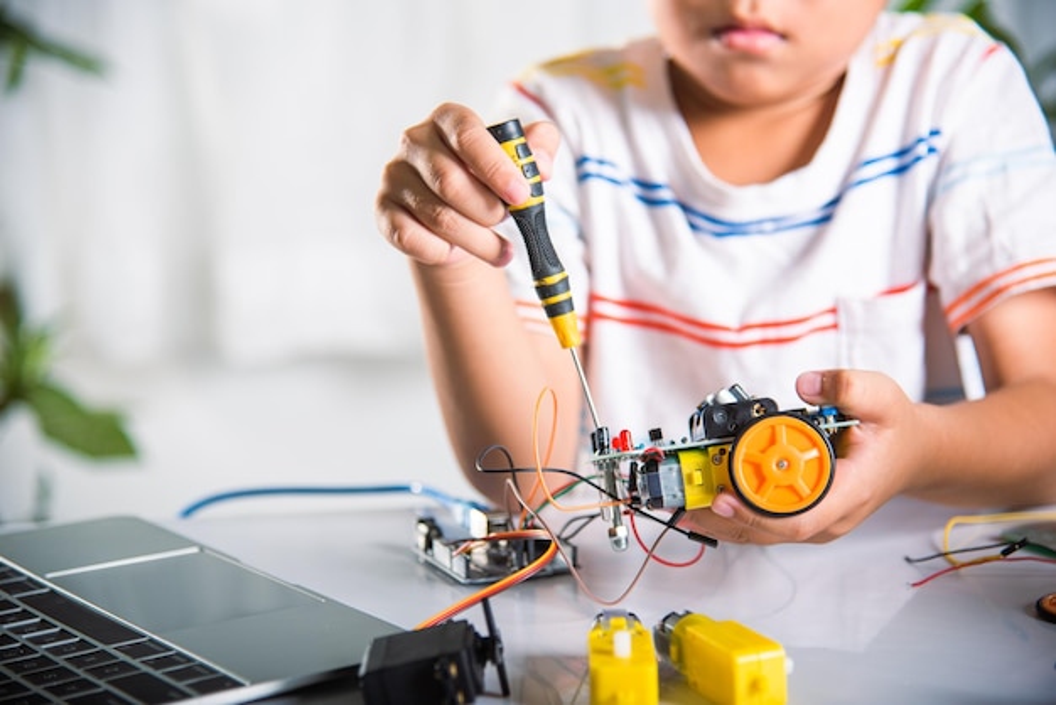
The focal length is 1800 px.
I need the width of the blue wire @ (334, 489). Tell me briefly.
Answer: Best guess: 0.3 cm.
What depth does the camera see the black wire @ (601, 489) at? Tell me briefly.
Answer: Approximately 68.0 cm.
How far does the camera sit from the screwdriver @ (542, 250)? Answer in a sentence.
Answer: The camera is 74.1 cm from the screwdriver @ (542, 250).
Which one is farther, camera-wise: the orange wire @ (498, 582) or the blue wire @ (334, 489)? Answer in a sentence.
Answer: The blue wire is further away.
distance from the blue wire @ (334, 489) to the black wire @ (601, 489)? Tell me briefly.
Answer: Around 26.8 cm, point to point.
